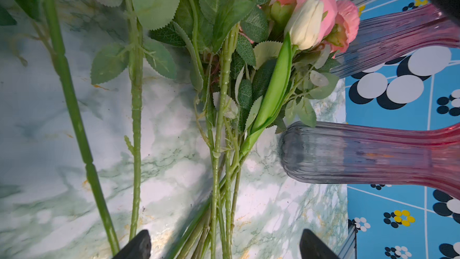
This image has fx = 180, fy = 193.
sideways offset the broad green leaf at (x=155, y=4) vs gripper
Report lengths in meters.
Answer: That's 0.049 meters left.
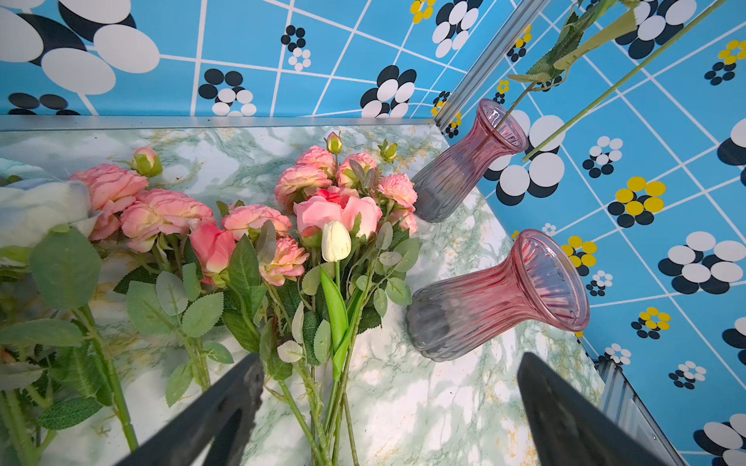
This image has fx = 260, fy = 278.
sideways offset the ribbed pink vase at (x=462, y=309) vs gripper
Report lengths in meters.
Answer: That's 0.092 meters right.
